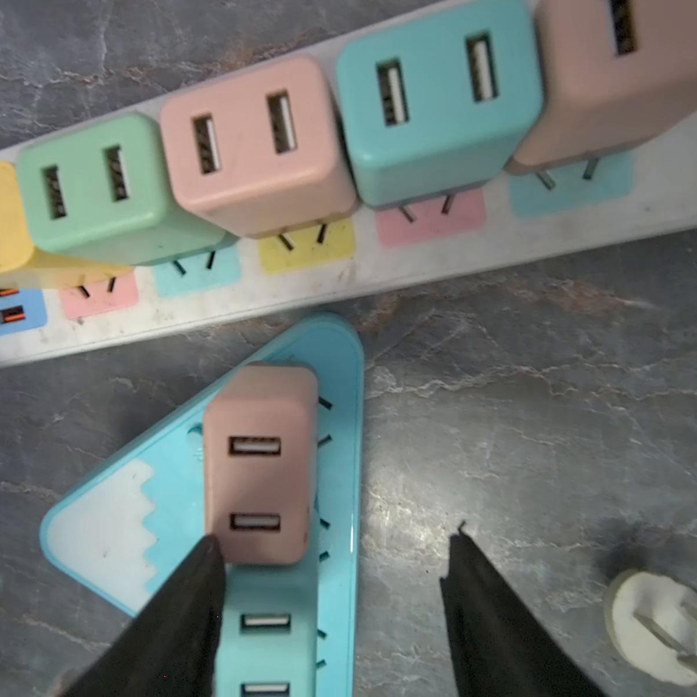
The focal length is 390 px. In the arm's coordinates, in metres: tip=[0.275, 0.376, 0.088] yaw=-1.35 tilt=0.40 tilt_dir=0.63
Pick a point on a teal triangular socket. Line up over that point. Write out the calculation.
Teal triangular socket: at (333, 422)
Spot straight below the gripper: (353, 483)
Error right in the picture ≈ -0.007 m
Error up in the picture ≈ 0.021 m
Picture right, in the arm's axes = (cos(yaw), sin(yaw)) = (cos(-1.35), sin(-1.35)) = (0.219, -0.976)
Picture up, in the arm's axes = (-sin(yaw), cos(yaw)) = (0.976, 0.219)
Move = error right · picture right + error up · picture up = -0.007 · (0.219, -0.976) + 0.021 · (0.976, 0.219) = (0.019, 0.011) m
Goal = tip + move = (0.275, 0.376) + (0.019, 0.011) = (0.294, 0.387) m
Distance to move = √(0.019² + 0.011²) = 0.022 m
Lined up to begin with (within 0.02 m)? 0.022 ≥ 0.02, so no
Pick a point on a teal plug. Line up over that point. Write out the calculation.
Teal plug: at (267, 633)
Spot straight below the gripper: (353, 483)
Error right in the picture ≈ -0.017 m
Error up in the picture ≈ -0.019 m
Picture right, in the arm's axes = (cos(yaw), sin(yaw)) = (cos(-1.35), sin(-1.35)) = (0.219, -0.976)
Picture up, in the arm's axes = (-sin(yaw), cos(yaw)) = (0.976, 0.219)
Move = error right · picture right + error up · picture up = -0.017 · (0.219, -0.976) + (-0.019) · (0.976, 0.219) = (-0.022, 0.012) m
Goal = tip + move = (0.275, 0.376) + (-0.022, 0.012) = (0.253, 0.388) m
Distance to move = √((-0.022)² + 0.012²) = 0.025 m
Lined up to begin with (within 0.02 m)? 0.025 ≥ 0.02, so no
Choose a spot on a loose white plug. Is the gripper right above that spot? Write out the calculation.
Loose white plug: at (659, 627)
Spot straight below the gripper: (353, 483)
Error right in the picture ≈ 0.104 m
Error up in the picture ≈ -0.043 m
Picture right, in the arm's axes = (cos(yaw), sin(yaw)) = (cos(-1.35), sin(-1.35)) = (0.219, -0.976)
Picture up, in the arm's axes = (-sin(yaw), cos(yaw)) = (0.976, 0.219)
Move = error right · picture right + error up · picture up = 0.104 · (0.219, -0.976) + (-0.043) · (0.976, 0.219) = (-0.019, -0.111) m
Goal = tip + move = (0.275, 0.376) + (-0.019, -0.111) = (0.256, 0.265) m
Distance to move = √((-0.019)² + (-0.111)²) = 0.113 m
Lined up (within 0.02 m)? 0.113 ≥ 0.02, so no
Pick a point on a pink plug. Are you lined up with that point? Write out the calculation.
Pink plug: at (261, 464)
Spot straight below the gripper: (353, 483)
Error right in the picture ≈ -0.019 m
Error up in the picture ≈ 0.022 m
Picture right, in the arm's axes = (cos(yaw), sin(yaw)) = (cos(-1.35), sin(-1.35)) = (0.219, -0.976)
Picture up, in the arm's axes = (-sin(yaw), cos(yaw)) = (0.976, 0.219)
Move = error right · picture right + error up · picture up = -0.019 · (0.219, -0.976) + 0.022 · (0.976, 0.219) = (0.017, 0.023) m
Goal = tip + move = (0.275, 0.376) + (0.017, 0.023) = (0.292, 0.399) m
Distance to move = √(0.017² + 0.023²) = 0.029 m
Lined up (within 0.02 m)? 0.029 ≥ 0.02, so no
